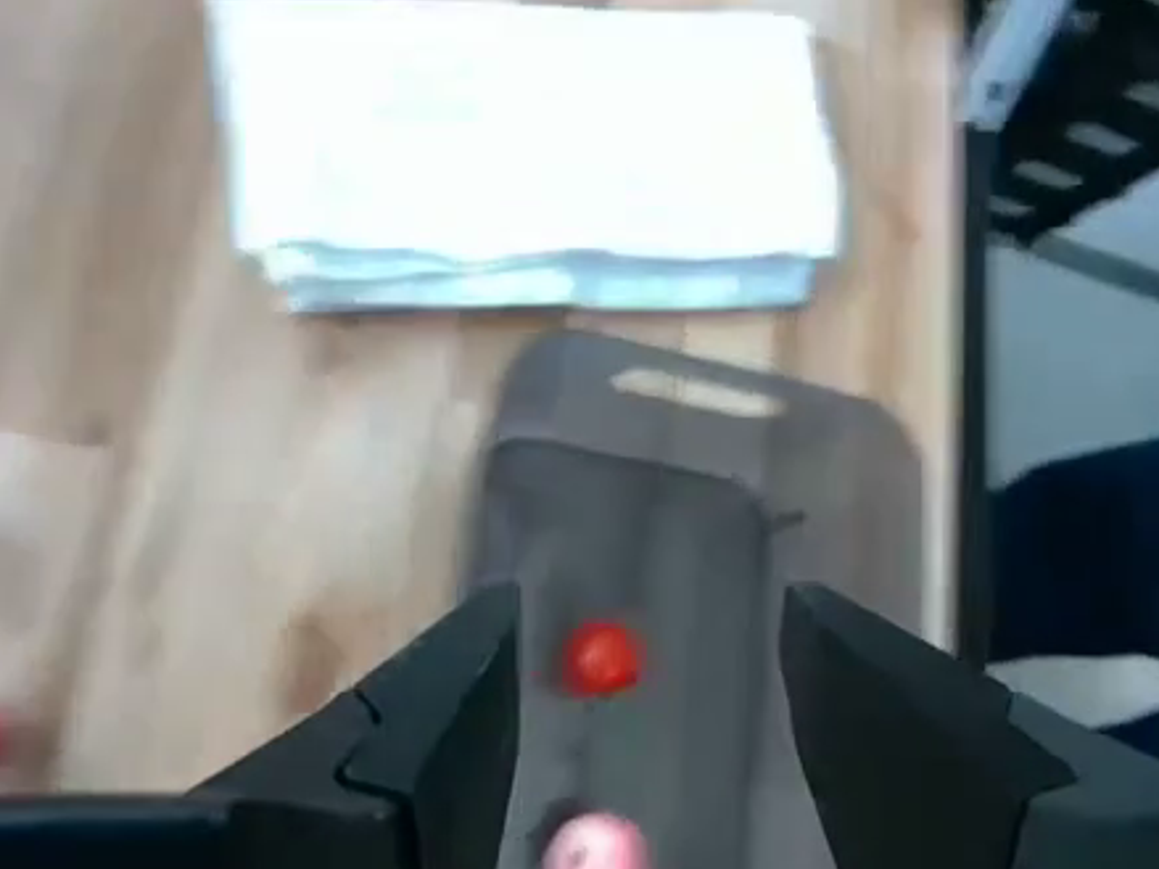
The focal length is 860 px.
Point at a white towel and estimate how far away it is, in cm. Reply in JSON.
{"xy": [497, 154], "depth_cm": 32.9}
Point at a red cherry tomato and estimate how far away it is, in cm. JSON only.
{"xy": [603, 651], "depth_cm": 28.6}
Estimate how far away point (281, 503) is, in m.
0.286
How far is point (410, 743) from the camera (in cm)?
6.5
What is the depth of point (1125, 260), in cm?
190.8
